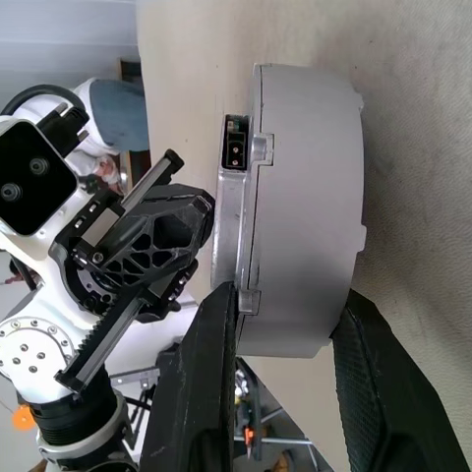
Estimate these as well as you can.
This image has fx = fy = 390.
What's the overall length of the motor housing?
7.2 centimeters.

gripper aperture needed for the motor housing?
3.3 centimeters.

